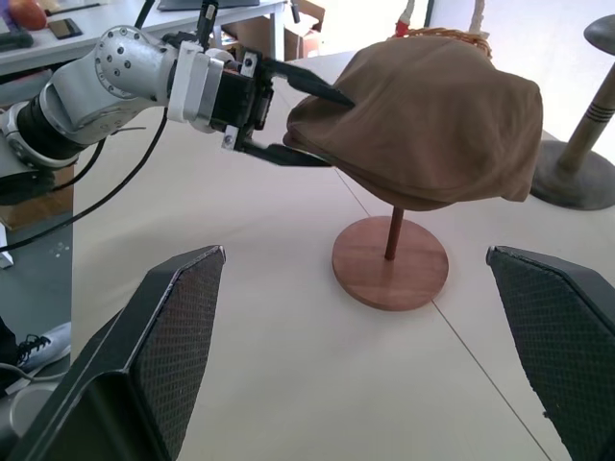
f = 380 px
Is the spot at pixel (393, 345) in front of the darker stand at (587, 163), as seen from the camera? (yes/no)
Yes
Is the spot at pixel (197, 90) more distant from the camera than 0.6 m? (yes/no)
No
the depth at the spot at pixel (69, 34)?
It's roughly 108.0 cm from the lens.
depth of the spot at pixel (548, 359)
It's 7.9 cm away.
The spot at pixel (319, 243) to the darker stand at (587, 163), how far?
Around 44.1 cm.
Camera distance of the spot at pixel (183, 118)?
I'd say 29.2 cm.
